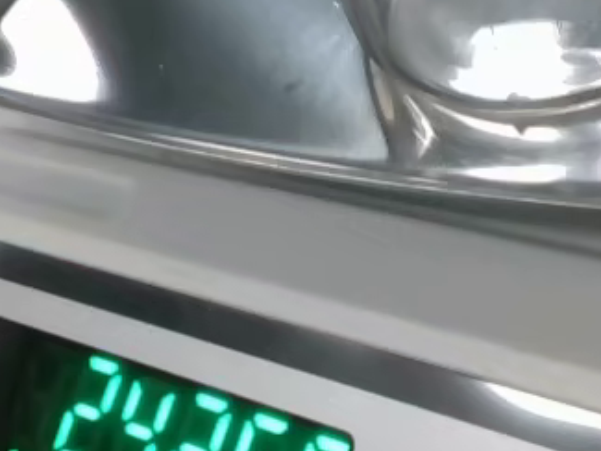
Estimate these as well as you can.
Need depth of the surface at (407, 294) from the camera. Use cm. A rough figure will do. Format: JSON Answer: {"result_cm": 16}
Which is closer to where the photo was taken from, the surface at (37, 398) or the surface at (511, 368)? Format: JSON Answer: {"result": "surface at (511, 368)"}
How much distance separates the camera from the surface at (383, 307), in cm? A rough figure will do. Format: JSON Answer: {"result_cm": 16}
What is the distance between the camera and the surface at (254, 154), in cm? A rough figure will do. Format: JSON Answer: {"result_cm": 17}
